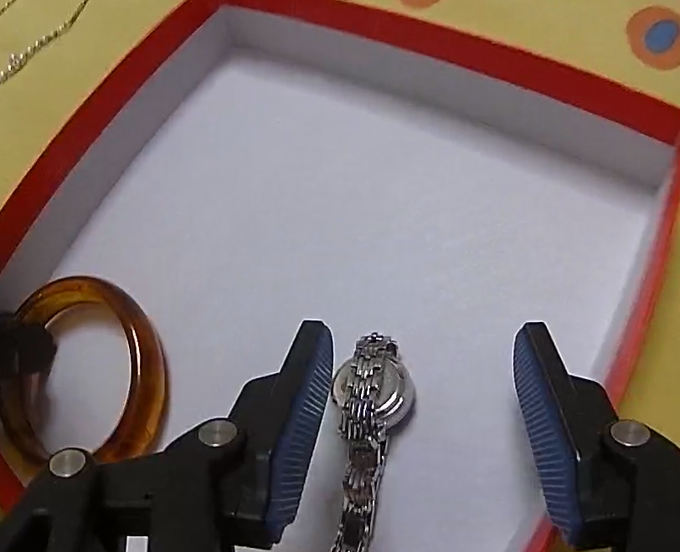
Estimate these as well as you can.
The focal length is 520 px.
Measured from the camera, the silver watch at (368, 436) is 5.4 in away.
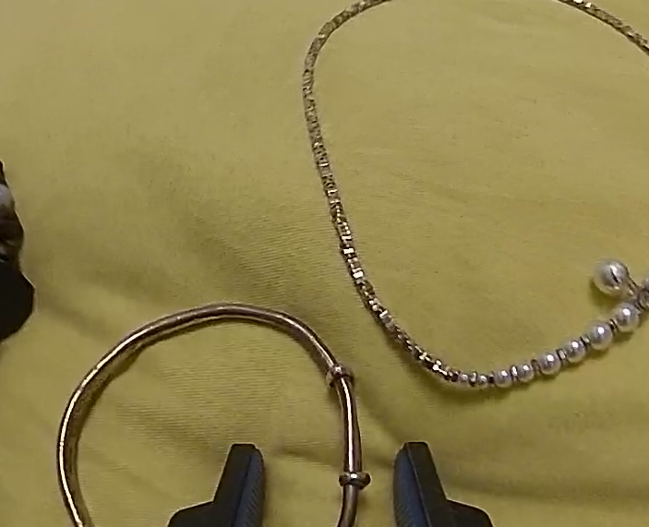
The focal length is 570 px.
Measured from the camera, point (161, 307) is 4.8 in away.
